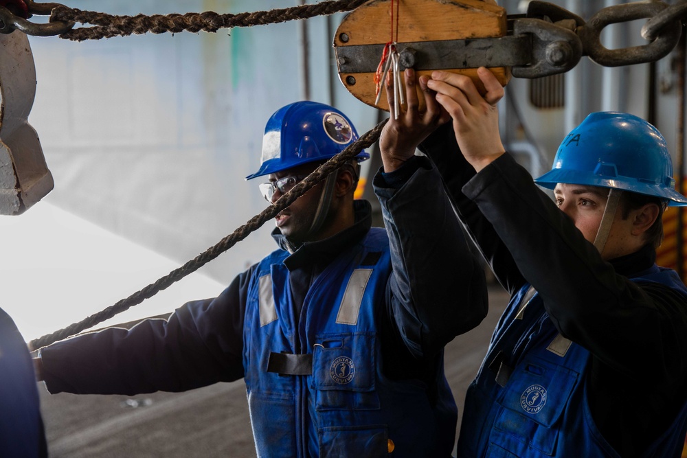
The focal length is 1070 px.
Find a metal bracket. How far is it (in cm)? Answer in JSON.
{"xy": [475, 53], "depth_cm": 187.5}
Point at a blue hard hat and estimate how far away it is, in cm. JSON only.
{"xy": [305, 136], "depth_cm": 273.9}
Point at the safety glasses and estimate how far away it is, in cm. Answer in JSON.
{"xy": [279, 186], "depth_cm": 271.1}
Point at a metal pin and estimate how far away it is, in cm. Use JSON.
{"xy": [400, 79], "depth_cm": 191.9}
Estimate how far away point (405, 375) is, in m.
2.360
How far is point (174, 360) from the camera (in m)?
2.676
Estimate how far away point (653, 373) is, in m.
2.063
